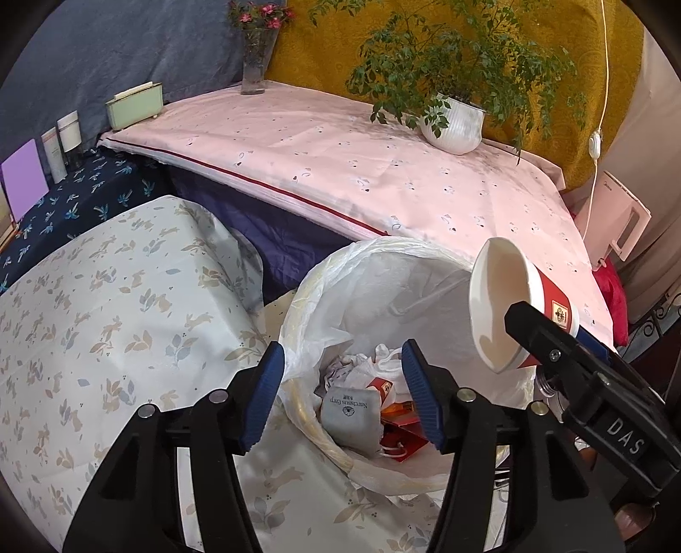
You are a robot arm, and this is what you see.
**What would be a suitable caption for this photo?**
A paper cup is held over a lined bin by a gripper in a room draped with patterned fabrics.

**Could you figure out which of the spot at (362, 215) and the spot at (218, 282) is farther away?**
spot at (362, 215)

**how about the lined bin at (298, 298), is it farther than 60 centimetres from the camera
(Y/N)**
N

**Is the spot at (187, 428) more distant from the camera than 10 centimetres? (Y/N)**
N

**Say how far the lined bin at (298, 298) is from the spot at (314, 115). Report lengths in cm. Number only.**
56.0

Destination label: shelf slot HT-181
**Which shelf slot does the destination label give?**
The label gives shelf slot HT-181.

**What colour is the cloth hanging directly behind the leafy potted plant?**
Mustard yellow

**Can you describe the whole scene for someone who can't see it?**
Black gripper parts reach over a bin with a pale plastic liner and some rubbish inside, and a paper cup is held at its right side. Around it are surfaces covered in patterned cloths, one pale with leaf prints and one pink. A leafy plant in a white pot and a vase of flowers stand at the back.

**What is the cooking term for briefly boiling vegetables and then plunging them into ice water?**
Blanching

